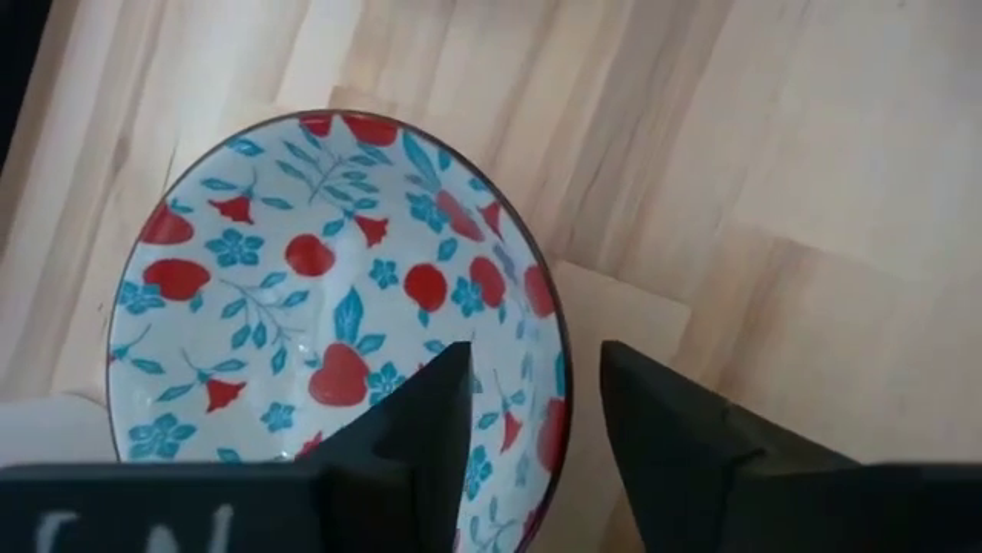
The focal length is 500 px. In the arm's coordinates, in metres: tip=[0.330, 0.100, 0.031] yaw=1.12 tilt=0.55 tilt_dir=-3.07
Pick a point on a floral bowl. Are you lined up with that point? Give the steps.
Floral bowl: pixel (332, 292)
Where the gripper would land: (570, 361)
Gap right in the image: about -0.068 m
Gap up in the image: about 0.021 m
Image right, in the arm's axes = (cos(yaw), sin(yaw)) = (cos(1.12), sin(1.12)) = (0.436, 0.900)
Image up, in the arm's axes = (-sin(yaw), cos(yaw)) = (-0.900, 0.436)
Move = gap right * image right + gap up * image up = -0.068 * (0.436, 0.900) + 0.021 * (-0.900, 0.436) = (-0.049, -0.052) m
New position = tip + move = (0.330, 0.100) + (-0.049, -0.052) = (0.281, 0.048) m
Length of the move = sqrt((-0.049)^2 + (-0.052)^2) = 0.071 m
Lined up (within 0.02 m)? 0.071 >= 0.02, so no
